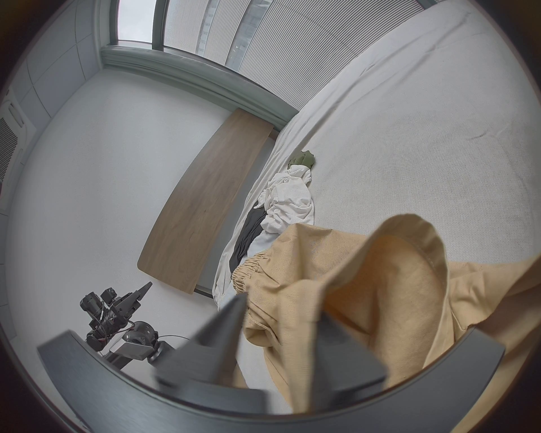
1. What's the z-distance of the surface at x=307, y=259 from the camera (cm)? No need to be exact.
20 centimeters.
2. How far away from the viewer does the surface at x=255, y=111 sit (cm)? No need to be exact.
113 centimeters.
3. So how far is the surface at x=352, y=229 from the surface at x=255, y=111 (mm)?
1363 millimeters.
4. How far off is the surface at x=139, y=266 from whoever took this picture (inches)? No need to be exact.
27 inches.
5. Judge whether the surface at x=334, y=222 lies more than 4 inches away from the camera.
Yes.
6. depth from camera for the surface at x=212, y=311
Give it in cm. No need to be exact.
86 centimeters.
